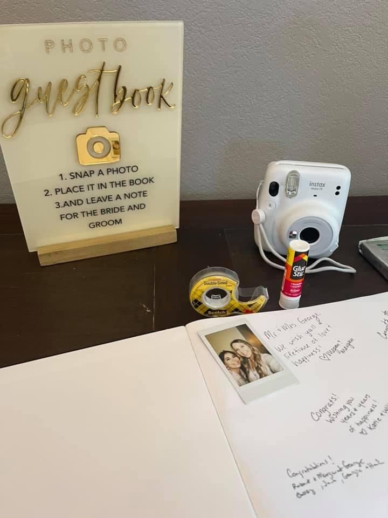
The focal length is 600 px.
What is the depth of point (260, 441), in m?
0.555
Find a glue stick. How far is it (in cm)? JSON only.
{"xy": [293, 273], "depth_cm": 67.0}
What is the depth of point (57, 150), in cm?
71.0
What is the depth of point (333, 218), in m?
0.744
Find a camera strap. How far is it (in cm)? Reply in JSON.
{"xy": [281, 266], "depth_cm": 75.5}
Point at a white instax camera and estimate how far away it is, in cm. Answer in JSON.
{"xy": [302, 205], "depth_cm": 73.6}
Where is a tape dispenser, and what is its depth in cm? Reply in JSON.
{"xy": [224, 294], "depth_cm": 69.0}
